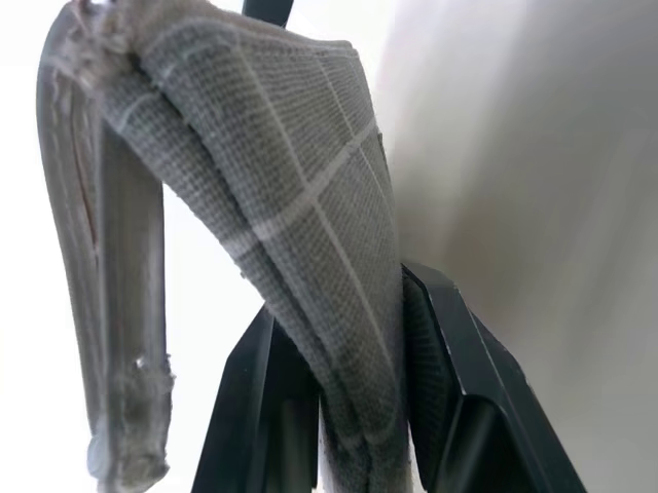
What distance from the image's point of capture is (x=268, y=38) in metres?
0.061

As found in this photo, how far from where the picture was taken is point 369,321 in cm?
6.1

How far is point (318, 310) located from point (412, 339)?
2.3 cm

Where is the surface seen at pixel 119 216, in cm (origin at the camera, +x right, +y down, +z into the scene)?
(-3.2, -0.5, 6.1)

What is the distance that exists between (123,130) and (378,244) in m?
0.042

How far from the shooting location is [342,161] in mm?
70

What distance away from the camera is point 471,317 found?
67 millimetres

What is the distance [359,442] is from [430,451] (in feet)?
0.037

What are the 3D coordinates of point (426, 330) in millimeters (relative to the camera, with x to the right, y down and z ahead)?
(16, 14, 67)

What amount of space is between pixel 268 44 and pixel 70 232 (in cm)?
4.3

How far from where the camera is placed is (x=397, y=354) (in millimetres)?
67

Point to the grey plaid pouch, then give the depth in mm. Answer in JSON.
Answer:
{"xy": [309, 205], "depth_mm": 57}

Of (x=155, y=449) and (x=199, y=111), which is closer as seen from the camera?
(x=199, y=111)

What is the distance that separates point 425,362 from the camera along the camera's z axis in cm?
6.6

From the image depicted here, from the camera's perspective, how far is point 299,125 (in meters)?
0.061

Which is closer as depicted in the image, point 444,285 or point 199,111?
point 199,111

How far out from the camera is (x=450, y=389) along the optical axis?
58 mm
